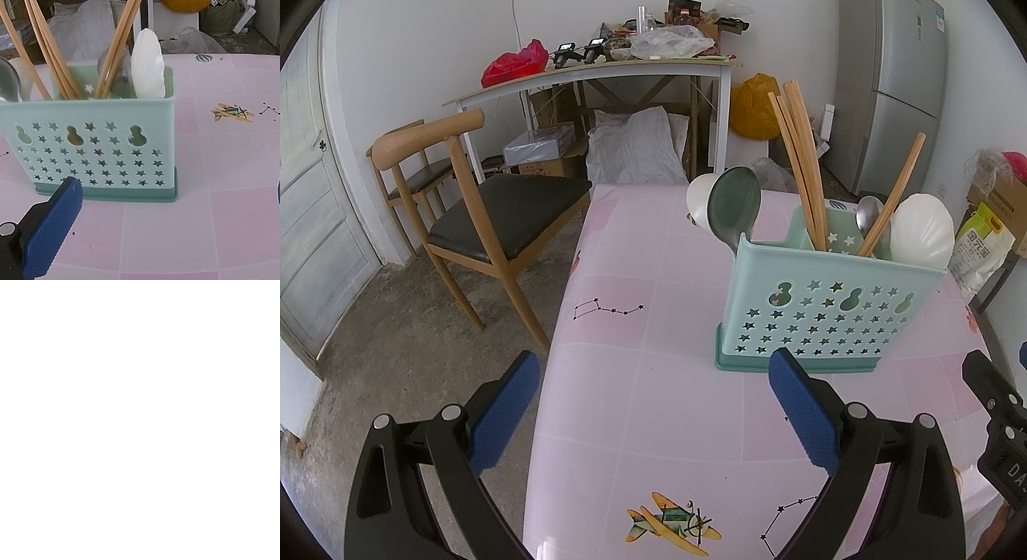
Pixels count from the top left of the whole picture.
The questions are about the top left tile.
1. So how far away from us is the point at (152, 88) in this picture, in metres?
0.182 metres.
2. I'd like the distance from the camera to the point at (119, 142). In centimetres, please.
21.9 centimetres.
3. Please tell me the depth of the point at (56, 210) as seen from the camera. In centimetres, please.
9.0 centimetres.
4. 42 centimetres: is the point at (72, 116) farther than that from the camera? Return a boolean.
False
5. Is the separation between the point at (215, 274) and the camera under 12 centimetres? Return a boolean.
False
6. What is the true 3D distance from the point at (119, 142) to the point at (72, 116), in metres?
0.048 metres.
